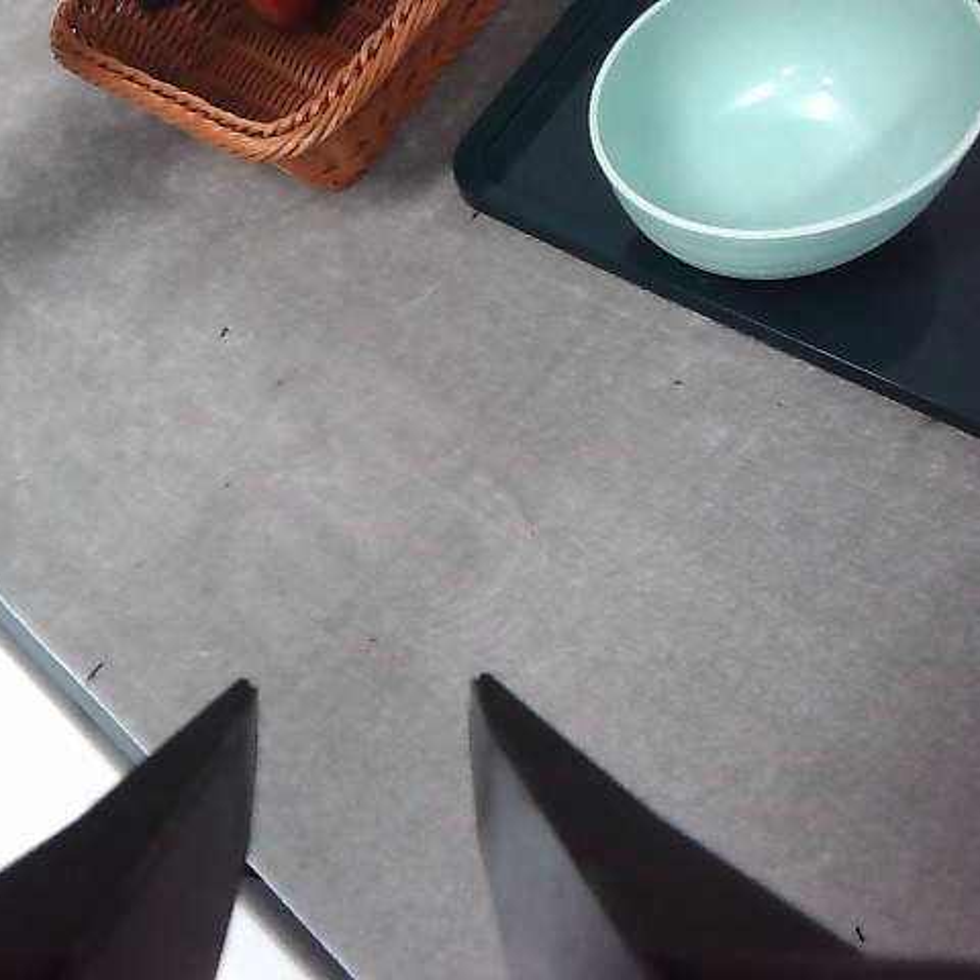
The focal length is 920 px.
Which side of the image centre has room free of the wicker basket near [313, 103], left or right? Right.
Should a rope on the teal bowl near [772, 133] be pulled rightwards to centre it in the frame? No.
